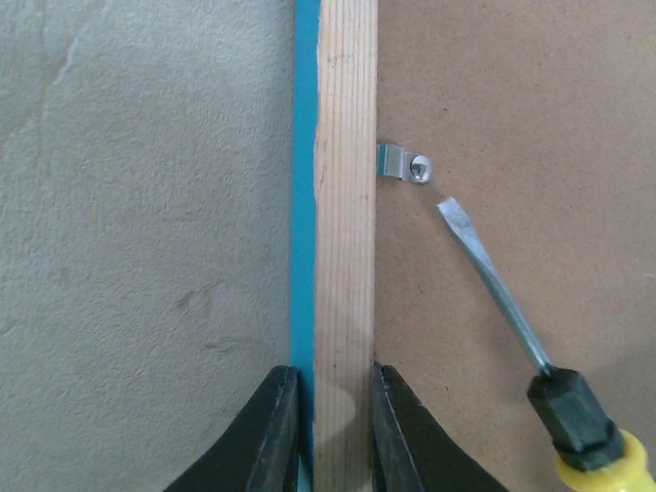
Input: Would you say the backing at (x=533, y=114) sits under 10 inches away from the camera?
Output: Yes
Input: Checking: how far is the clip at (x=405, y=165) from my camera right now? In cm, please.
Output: In camera coordinates, the clip at (x=405, y=165) has a depth of 10.0 centimeters.
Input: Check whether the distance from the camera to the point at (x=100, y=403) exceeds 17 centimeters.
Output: No
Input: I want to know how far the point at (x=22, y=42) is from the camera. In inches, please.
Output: The point at (x=22, y=42) sits 3.3 inches from the camera.
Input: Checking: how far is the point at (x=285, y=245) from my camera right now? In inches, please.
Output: The point at (x=285, y=245) lies at roughly 4.0 inches from the camera.
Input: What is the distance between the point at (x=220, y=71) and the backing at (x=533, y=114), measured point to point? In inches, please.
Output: The actual distance between the point at (x=220, y=71) and the backing at (x=533, y=114) is close to 3.5 inches.
